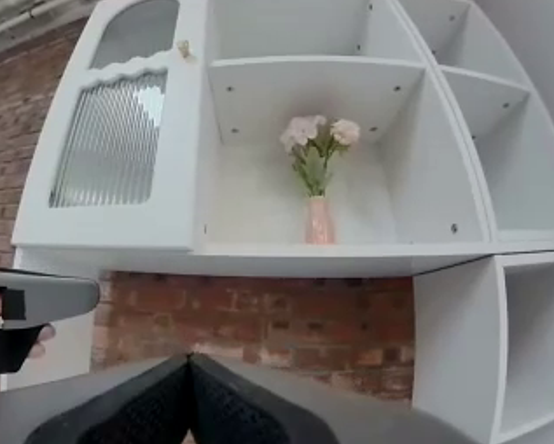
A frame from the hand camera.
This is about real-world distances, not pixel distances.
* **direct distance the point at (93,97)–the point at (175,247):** 329 mm
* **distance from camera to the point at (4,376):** 217 mm
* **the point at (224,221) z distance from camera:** 567 mm
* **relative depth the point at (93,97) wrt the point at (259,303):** -228 mm
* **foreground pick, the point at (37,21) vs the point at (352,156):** The point at (352,156)
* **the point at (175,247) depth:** 289 mm
